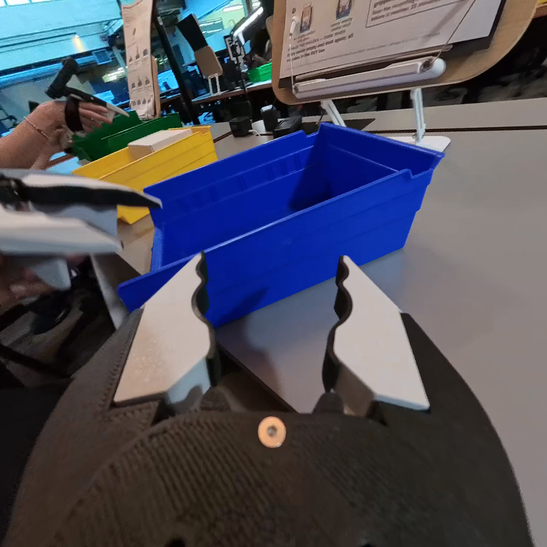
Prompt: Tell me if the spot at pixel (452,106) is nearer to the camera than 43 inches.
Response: yes

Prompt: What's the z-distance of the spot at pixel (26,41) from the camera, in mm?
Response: 4204 millimeters

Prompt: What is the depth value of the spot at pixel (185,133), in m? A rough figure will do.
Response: 0.53 meters

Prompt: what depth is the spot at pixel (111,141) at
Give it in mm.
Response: 765 millimeters

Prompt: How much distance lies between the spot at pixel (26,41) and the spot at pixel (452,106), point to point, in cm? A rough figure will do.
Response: 726 centimeters

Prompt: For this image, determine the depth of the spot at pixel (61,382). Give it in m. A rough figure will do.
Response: 0.25 meters

